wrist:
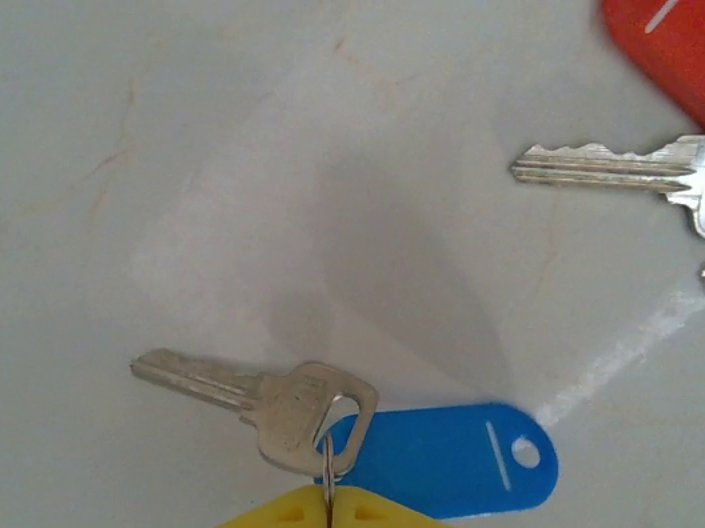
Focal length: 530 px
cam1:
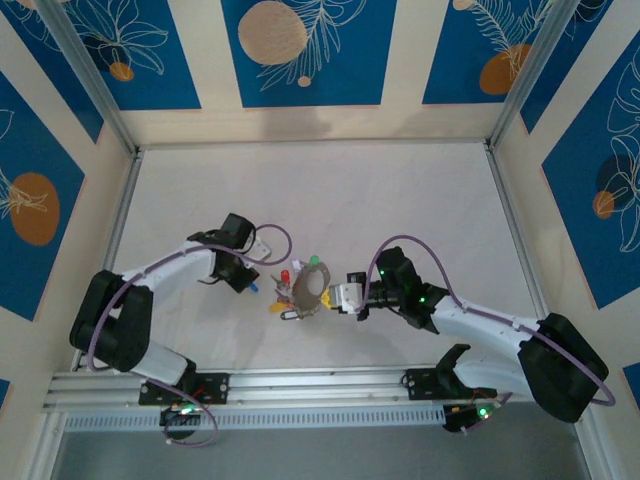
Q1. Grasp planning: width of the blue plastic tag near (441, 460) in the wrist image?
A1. 0.022 m

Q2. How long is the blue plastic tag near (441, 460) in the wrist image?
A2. 0.042 m

